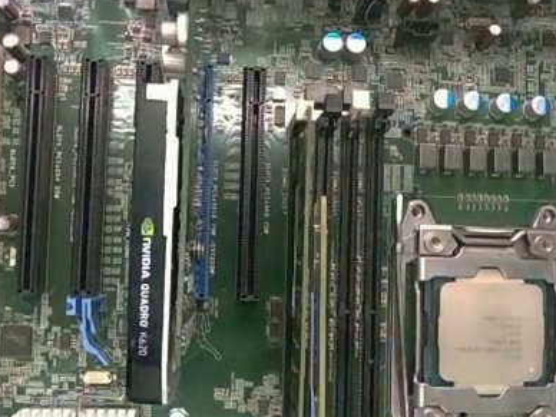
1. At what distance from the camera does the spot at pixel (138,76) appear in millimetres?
218
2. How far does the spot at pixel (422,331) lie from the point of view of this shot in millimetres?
222
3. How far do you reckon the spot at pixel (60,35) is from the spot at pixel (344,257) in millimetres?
141
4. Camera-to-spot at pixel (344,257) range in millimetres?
223
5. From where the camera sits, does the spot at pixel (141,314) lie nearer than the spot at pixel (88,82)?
yes
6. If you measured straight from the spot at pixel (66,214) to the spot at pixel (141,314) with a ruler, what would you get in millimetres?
86
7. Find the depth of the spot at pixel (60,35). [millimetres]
225
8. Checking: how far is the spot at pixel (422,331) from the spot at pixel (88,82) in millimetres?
160
